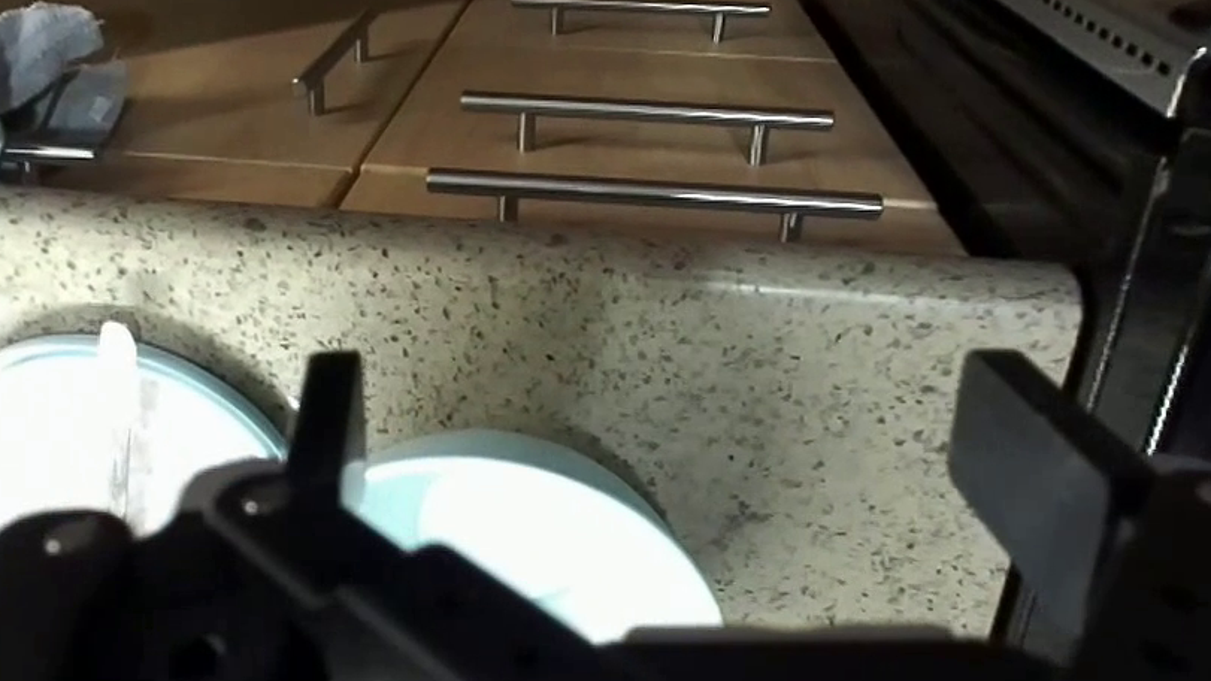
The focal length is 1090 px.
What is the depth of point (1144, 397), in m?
0.376
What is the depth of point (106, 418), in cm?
47.3
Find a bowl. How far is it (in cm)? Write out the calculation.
Location: (547, 532)
Edge pixels: (386, 448), (720, 612)
Size in the image = √((720 - 386)² + (612 - 448)²) = 372 px
True size ≈ 12.8 cm
Distance = focal length · true size / size in the image = 1090 · 12.8 / 372 = 37.5 cm
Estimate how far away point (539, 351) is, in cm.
43.7
